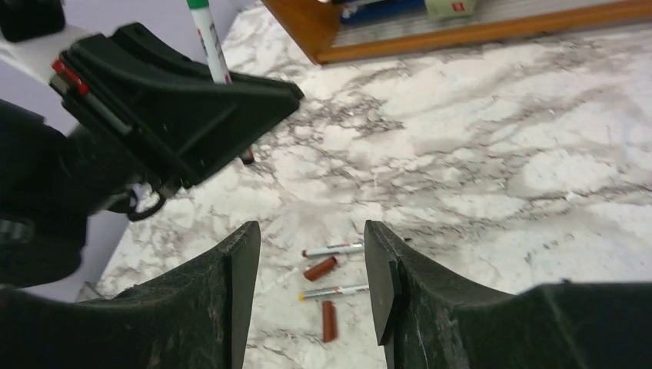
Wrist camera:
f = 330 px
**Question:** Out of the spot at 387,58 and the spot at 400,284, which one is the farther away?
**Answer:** the spot at 387,58

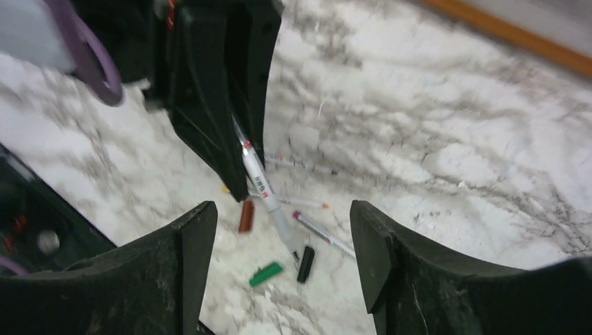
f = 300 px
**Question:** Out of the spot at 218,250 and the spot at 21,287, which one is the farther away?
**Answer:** the spot at 218,250

